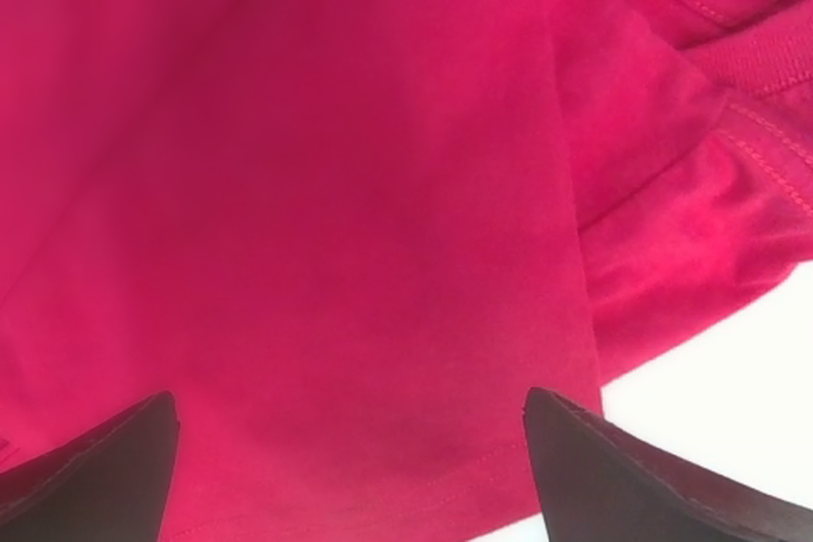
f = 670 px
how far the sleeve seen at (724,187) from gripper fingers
111 millimetres.
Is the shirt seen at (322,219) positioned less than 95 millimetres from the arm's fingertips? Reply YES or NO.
YES.
